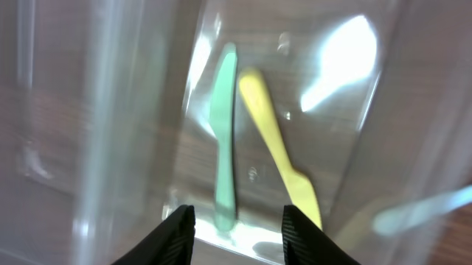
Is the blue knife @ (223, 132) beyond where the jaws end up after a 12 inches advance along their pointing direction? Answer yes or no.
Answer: No
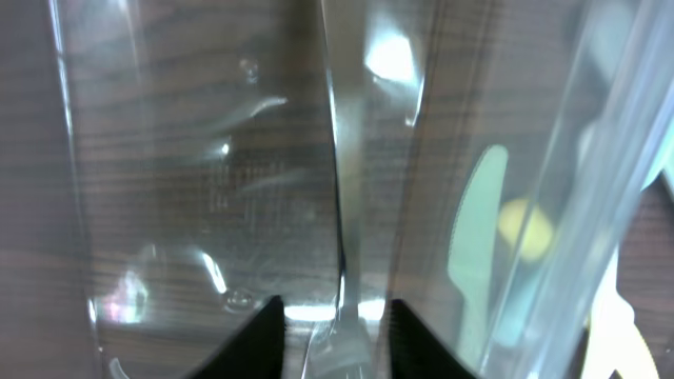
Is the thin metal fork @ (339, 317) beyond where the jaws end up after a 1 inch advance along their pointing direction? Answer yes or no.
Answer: Yes
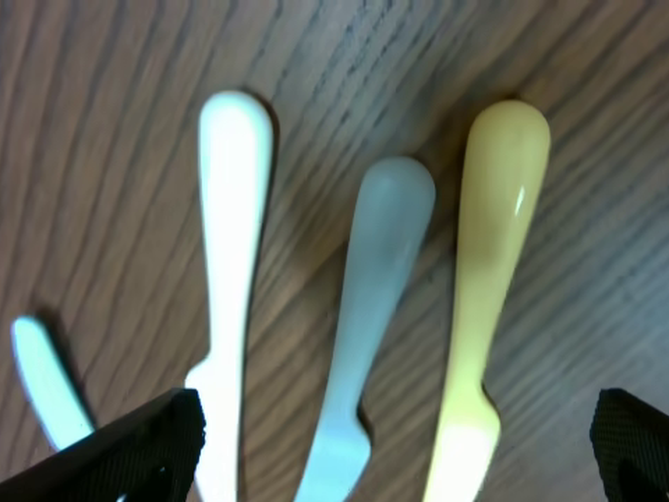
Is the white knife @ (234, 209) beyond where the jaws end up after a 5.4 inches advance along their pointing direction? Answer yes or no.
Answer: No
